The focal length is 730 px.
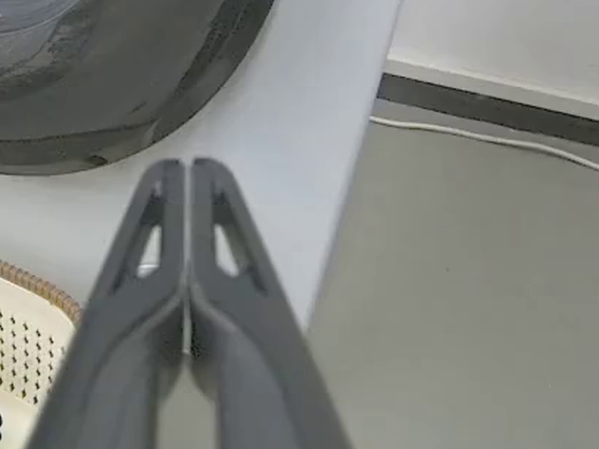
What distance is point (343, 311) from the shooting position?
0.79m

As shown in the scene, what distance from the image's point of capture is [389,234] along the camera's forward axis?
0.88 meters

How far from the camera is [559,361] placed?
787mm

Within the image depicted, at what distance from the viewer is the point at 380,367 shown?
746 millimetres

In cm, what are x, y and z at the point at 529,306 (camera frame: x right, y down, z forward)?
(23.7, 8.3, 83.3)

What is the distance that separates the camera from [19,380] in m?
0.61

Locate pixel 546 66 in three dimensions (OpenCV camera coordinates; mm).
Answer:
(314, -207, 981)

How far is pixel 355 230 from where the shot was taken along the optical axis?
2.873 ft

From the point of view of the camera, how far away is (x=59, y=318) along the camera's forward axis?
1.786 ft

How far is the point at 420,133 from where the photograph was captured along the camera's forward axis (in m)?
1.03

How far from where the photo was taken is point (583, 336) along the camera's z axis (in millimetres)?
815

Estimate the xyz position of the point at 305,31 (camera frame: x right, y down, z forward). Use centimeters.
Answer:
(0.3, -11.4, 42.3)
